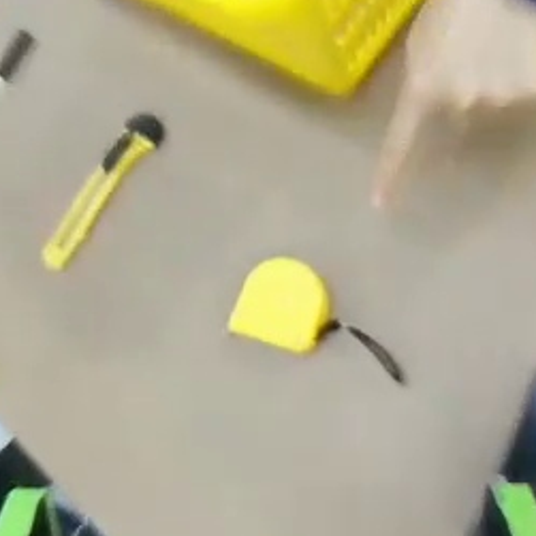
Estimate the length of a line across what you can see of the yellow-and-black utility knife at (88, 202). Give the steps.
Physical span ≈ 14.5 cm
Endpoints: (43, 261), (155, 118)
Span in pixels = sqrt((155 - 43)^2 + (261 - 118)^2) = 182 px
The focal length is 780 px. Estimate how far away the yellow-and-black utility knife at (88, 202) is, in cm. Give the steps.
Depth = focal length * physical span / span in pixels = 780 * 14.5 / 182 = 62.1 cm
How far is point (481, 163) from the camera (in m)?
0.504
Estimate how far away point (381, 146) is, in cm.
53.5
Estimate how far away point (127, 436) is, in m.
0.548
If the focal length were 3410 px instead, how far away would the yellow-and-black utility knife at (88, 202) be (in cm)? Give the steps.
Depth = focal length * physical span / span in pixels = 3410 * 14.5 / 182 = 271.7 cm
